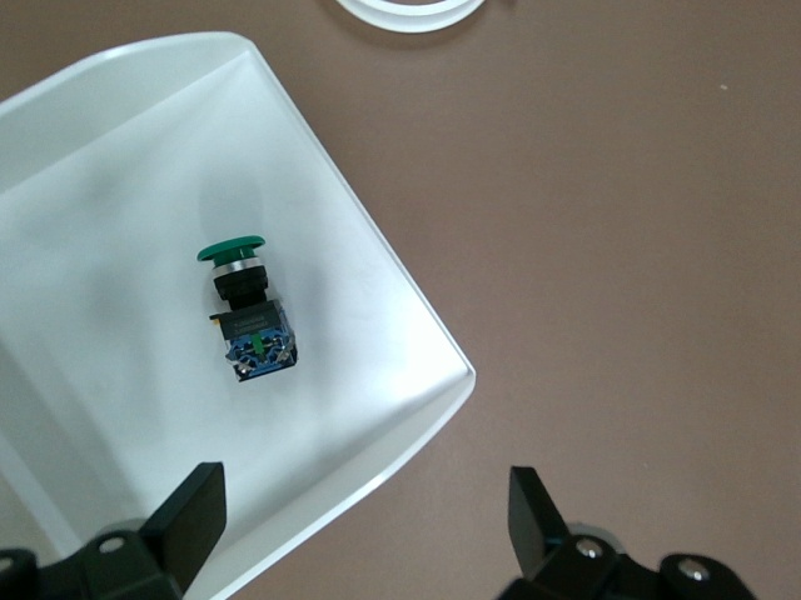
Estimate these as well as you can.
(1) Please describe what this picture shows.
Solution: The picture shows a push-button switch lying in a white container on a brown surface, with two black gripper fingers at the lower edge and part of a white, rounded object at the top.
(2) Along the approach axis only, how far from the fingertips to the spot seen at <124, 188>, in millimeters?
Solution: 170
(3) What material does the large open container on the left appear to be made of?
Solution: The container appears to be made of smooth plastic.
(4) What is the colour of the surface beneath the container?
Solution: Brown
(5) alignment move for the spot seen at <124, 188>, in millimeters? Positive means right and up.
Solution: (-172, 116)
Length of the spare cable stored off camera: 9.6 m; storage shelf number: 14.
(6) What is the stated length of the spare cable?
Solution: The stated length of the spare cable is 9.6 m.
